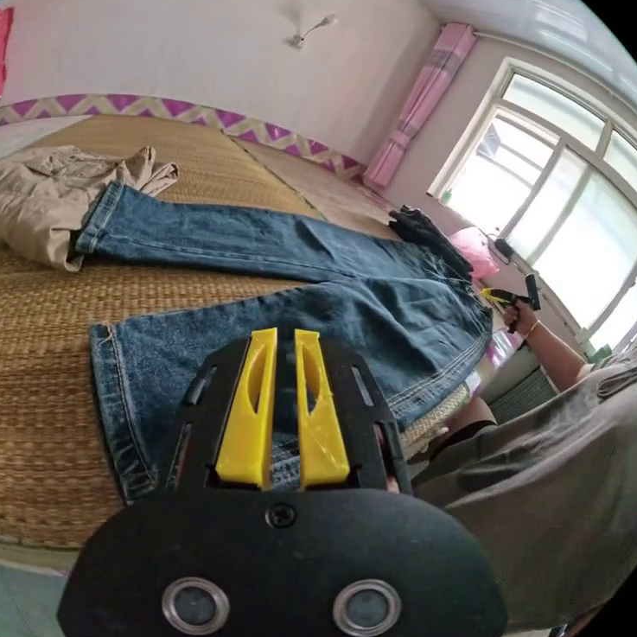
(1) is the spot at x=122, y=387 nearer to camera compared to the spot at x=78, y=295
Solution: yep
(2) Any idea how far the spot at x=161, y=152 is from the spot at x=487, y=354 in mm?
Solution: 1159 mm
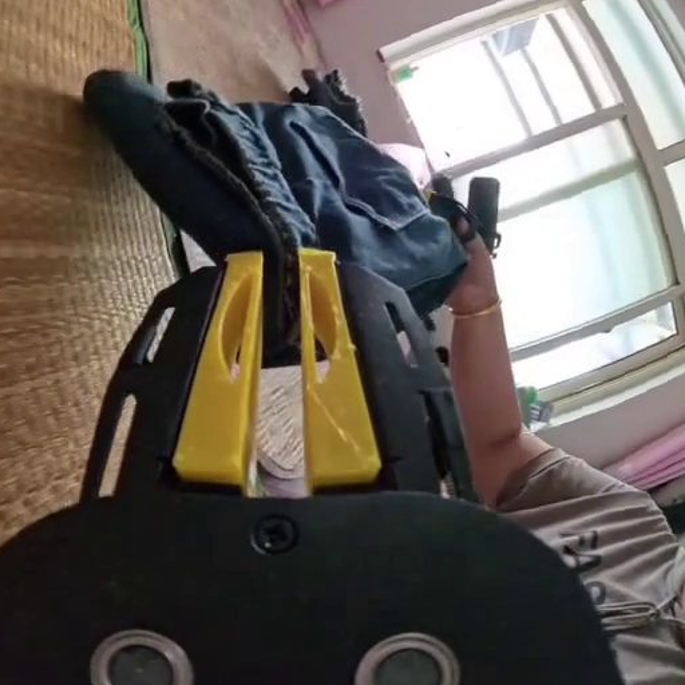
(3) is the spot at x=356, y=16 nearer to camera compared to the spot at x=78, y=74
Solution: nope
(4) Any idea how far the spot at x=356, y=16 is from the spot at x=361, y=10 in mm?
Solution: 52 mm
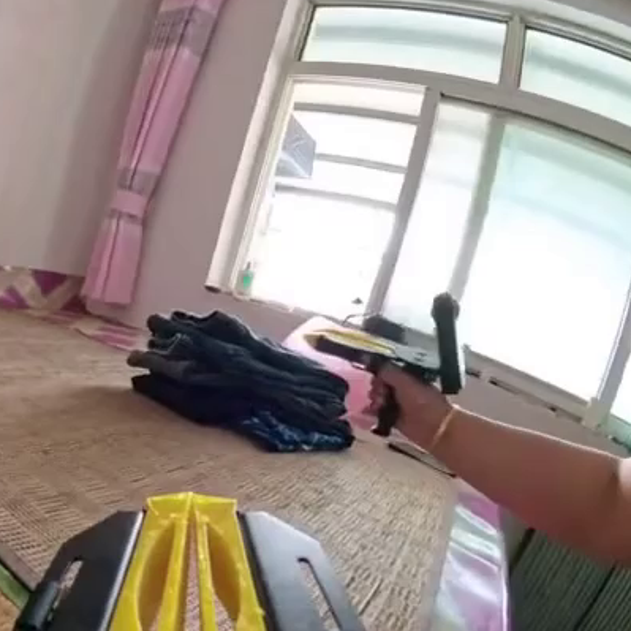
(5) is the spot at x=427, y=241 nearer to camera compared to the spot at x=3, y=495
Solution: nope
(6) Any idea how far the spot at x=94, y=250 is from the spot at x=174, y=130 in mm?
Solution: 738 mm
